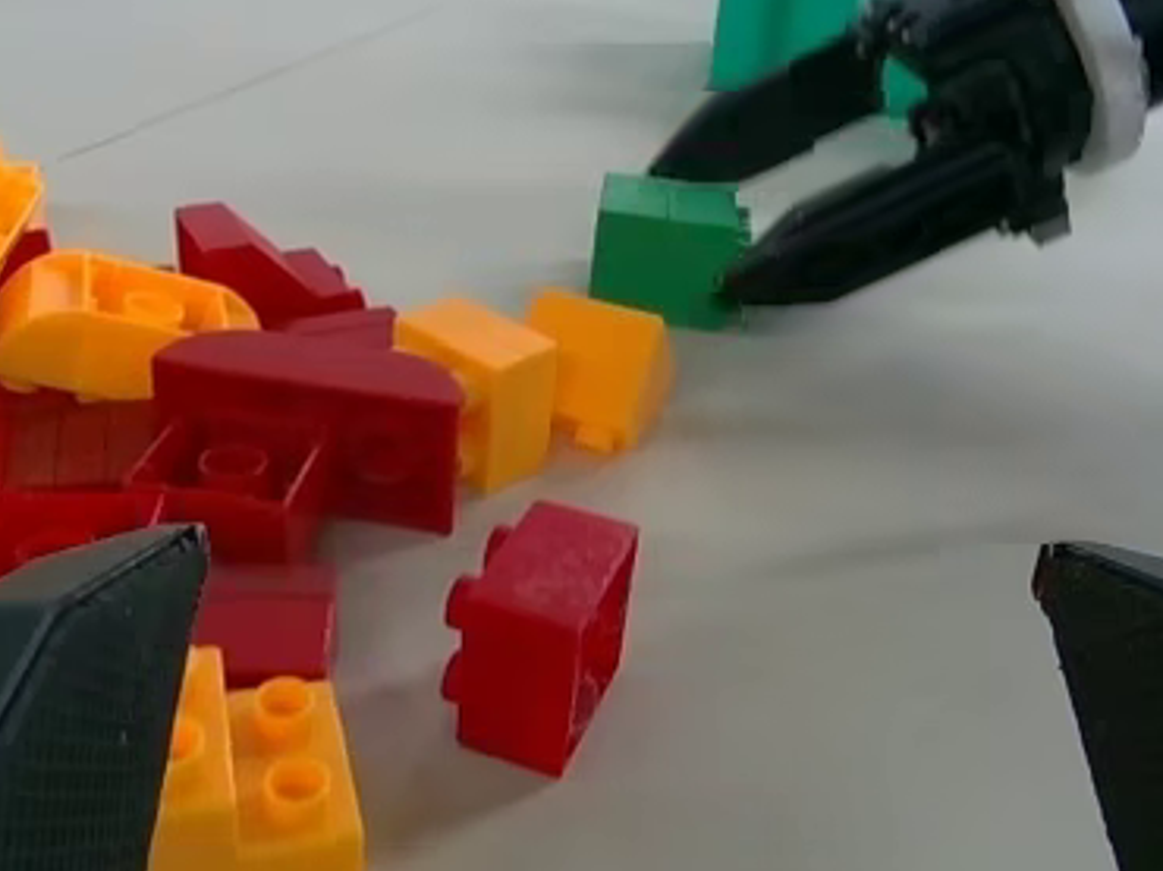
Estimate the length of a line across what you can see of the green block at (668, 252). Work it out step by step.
Physical size ≈ 3.7 cm
Edges: (594, 244), (735, 260)
Size in pixels = √((735 - 594)² + (260 - 244)²) = 142 px
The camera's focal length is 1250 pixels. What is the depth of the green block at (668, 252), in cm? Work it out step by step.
Depth = focal length × physical size / size in pixels = 1250 × 3.7 / 142 = 32.6 cm
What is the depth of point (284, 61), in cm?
53.9
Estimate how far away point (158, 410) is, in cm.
24.0
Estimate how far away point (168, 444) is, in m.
0.229
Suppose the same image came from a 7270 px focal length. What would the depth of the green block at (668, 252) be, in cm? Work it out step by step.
Depth = focal length × physical size / size in pixels = 7270 × 3.7 / 142 = 189.4 cm
